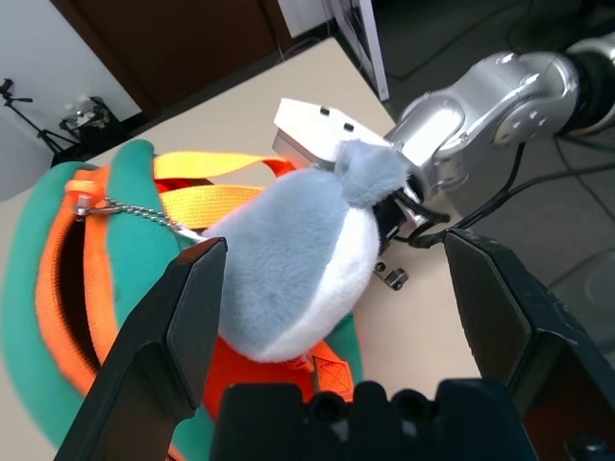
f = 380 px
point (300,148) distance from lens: 195 mm
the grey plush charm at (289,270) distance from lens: 143 mm
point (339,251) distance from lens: 139 mm
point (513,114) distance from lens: 239 mm
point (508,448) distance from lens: 56 mm
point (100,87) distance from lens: 2067 mm
